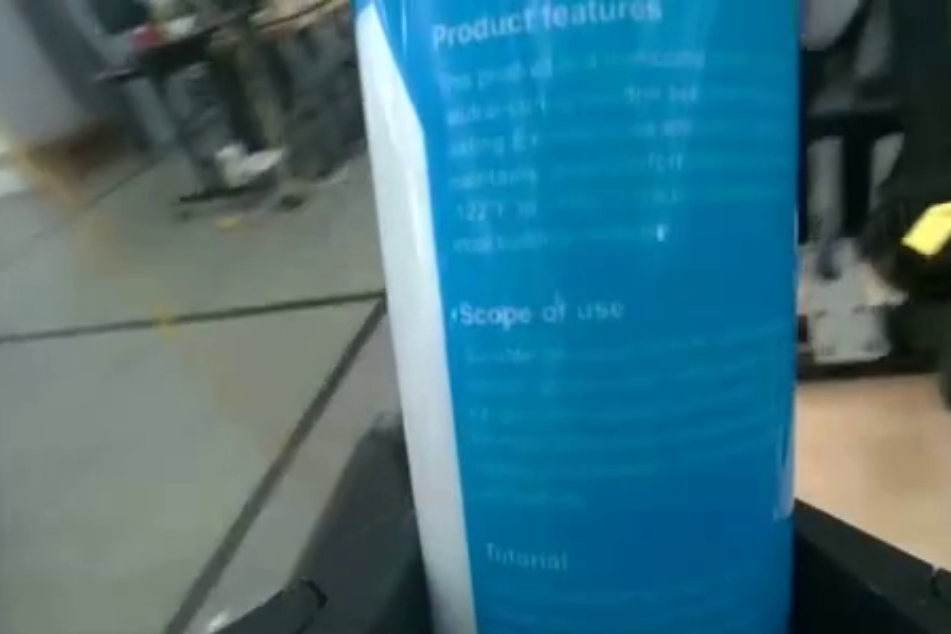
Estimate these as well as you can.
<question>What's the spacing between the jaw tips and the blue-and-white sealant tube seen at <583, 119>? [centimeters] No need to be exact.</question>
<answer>about 6 cm</answer>
